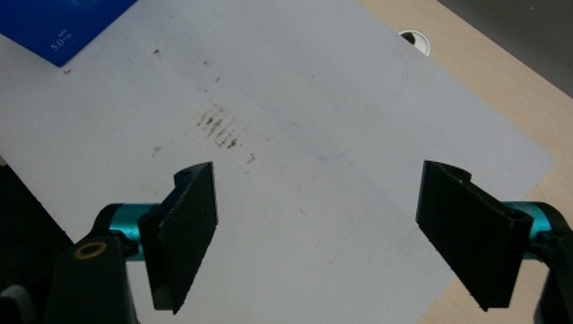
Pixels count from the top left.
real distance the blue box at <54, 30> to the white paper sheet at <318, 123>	37 centimeters
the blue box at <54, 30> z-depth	38 centimeters
